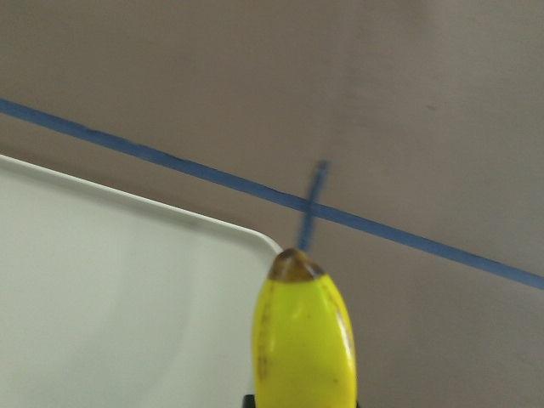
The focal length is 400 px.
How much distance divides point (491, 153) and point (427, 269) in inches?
4.63

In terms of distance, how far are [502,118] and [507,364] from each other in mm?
207

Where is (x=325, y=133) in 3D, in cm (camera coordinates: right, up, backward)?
(4.2, 5.9, -31.7)

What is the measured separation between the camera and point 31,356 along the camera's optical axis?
263 millimetres

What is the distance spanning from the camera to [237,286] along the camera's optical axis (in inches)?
11.36

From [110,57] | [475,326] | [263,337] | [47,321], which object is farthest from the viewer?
[475,326]

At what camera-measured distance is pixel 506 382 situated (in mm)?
318

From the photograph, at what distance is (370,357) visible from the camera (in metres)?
0.30

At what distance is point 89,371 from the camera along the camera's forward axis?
0.880 ft

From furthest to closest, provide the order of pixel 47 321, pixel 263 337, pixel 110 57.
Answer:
pixel 110 57, pixel 47 321, pixel 263 337

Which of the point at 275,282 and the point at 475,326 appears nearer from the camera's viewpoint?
the point at 275,282

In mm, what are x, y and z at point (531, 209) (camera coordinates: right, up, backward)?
(224, -3, -340)

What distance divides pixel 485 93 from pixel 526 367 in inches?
9.22

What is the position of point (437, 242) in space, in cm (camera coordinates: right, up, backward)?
(13.4, -3.0, -32.3)

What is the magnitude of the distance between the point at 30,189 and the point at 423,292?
0.995ft

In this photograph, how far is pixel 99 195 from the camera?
27.9cm

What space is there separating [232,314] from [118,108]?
173 millimetres

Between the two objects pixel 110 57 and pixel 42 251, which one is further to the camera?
pixel 110 57

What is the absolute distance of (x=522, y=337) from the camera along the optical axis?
32.5cm

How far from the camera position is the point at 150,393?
272mm

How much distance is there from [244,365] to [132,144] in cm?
17.9

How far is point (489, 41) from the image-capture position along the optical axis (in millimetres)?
353

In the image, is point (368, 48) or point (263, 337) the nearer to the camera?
point (263, 337)
